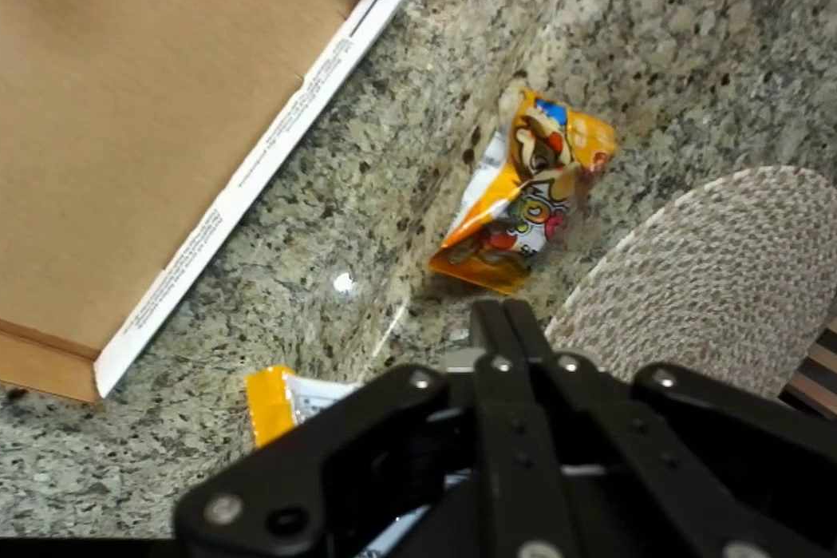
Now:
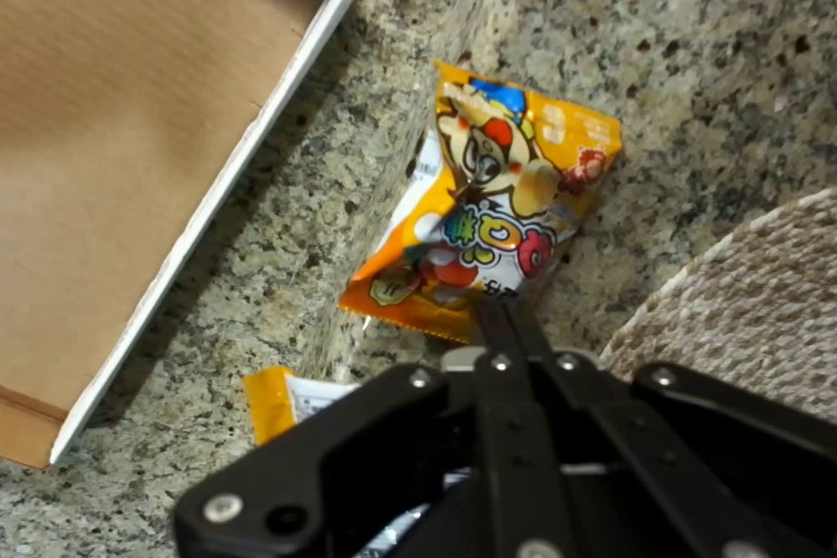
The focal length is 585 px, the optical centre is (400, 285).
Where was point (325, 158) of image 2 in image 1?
[349, 124]
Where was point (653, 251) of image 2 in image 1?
[615, 220]
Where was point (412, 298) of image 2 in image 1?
[470, 258]
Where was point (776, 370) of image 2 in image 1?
[671, 300]
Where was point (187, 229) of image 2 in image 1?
[231, 186]
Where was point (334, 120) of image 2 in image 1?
[360, 92]
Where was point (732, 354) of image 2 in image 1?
[649, 289]
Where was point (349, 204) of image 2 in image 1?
[363, 165]
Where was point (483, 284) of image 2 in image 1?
[519, 247]
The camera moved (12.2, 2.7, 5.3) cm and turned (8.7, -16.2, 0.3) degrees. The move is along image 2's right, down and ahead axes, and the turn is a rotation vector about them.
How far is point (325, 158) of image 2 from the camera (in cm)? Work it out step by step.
Match in image 1: (349, 124)
Lens distortion: small
Without the rotation = (349, 124) rotated by (-8.7, 16.2, -0.3) degrees = (515, 215)
Disparity in x = 515 - 325 = 190 px
Pixels from centre = 515 - 400 = 115 px
Depth = (focal length · move right - pixels from centre · move ahead) / disparity = (585 · 12.2 - 115 · 5.3) / 190 = (7137 - 609.5) / 190 = 6527.5 / 190 = 34.4 cm
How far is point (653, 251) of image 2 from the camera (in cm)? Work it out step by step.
Match in image 1: (615, 220)
Lens distortion: small
Without the rotation = (615, 220) rotated by (-8.7, 16.2, -0.3) degrees = (829, 305)
Disparity in x = 829 - 653 = 176 px
Pixels from centre = 829 - 400 = 429 px
Depth = (focal length · move right - pixels from centre · move ahead) / disparity = (585 · 12.2 - 429 · 5.3) / 176 = (7137 - 2273.7) / 176 = 4863.3 / 176 = 27.6 cm
